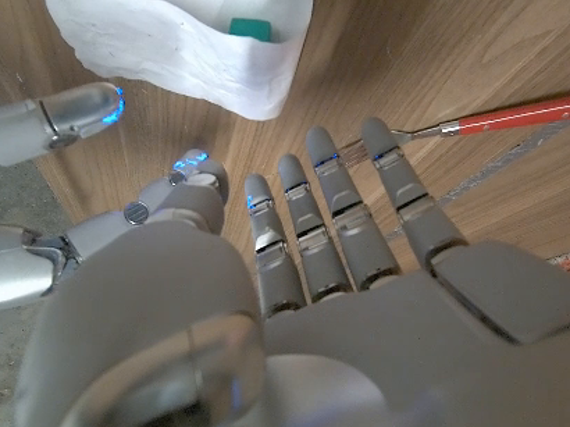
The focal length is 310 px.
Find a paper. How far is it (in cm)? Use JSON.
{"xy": [141, 15], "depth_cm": 19.4}
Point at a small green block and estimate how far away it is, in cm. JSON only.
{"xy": [255, 28], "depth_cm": 20.0}
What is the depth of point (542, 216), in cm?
38.4
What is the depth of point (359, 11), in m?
0.194
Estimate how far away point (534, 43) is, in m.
0.203
